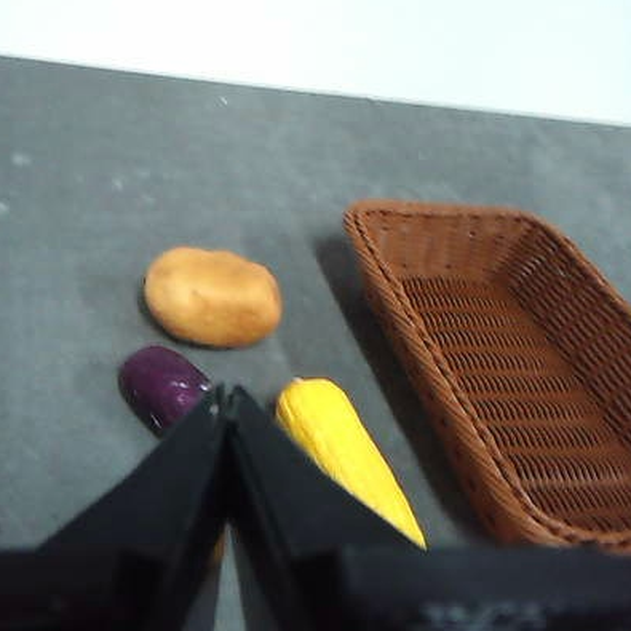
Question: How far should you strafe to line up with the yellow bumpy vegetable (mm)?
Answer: 51 to the right

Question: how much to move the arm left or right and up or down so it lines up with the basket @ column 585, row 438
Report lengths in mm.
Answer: 236 to the right and 204 down

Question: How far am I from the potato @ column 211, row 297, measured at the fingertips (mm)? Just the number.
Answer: 313

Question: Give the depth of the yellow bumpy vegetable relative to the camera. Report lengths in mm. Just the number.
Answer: 403

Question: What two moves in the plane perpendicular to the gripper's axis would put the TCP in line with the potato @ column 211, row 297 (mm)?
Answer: 9 to the left and 104 down

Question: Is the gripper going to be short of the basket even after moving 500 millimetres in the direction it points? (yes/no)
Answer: no

